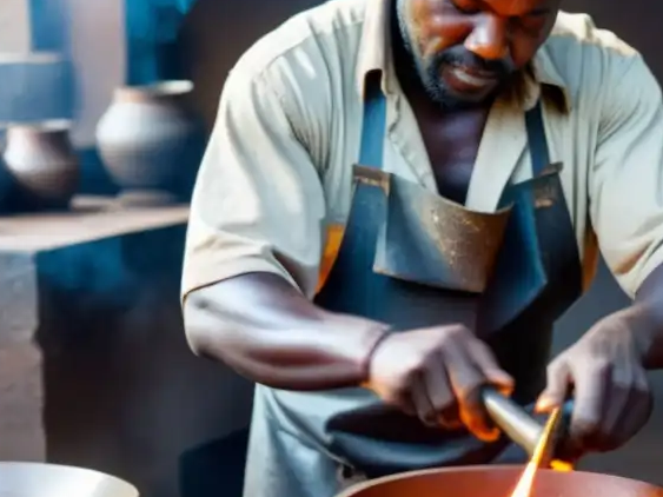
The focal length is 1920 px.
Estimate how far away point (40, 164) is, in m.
6.020
